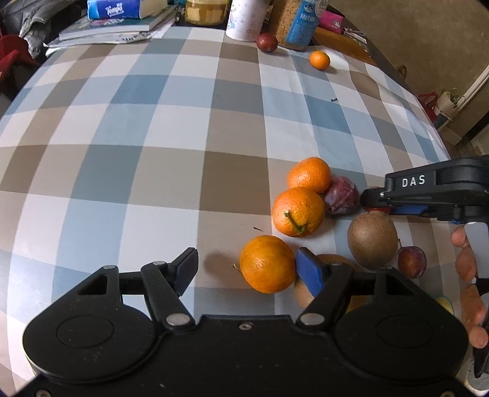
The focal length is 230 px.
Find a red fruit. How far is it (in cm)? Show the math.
Location: (342, 196)
Edge pixels: (340, 175), (343, 214)
Span in pixels = √((343 − 340)² + (214 − 175)²) = 39 px
Physical span ≈ 3.6 cm
Depth = focal length × physical span / span in pixels = 230 × 3.6 / 39 = 21.2 cm
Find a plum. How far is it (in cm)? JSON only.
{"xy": [411, 262], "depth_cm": 18.5}
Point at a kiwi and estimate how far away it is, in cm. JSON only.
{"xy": [372, 234], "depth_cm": 17.1}
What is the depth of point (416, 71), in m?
1.317
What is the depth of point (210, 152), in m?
0.220
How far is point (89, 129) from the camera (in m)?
0.202
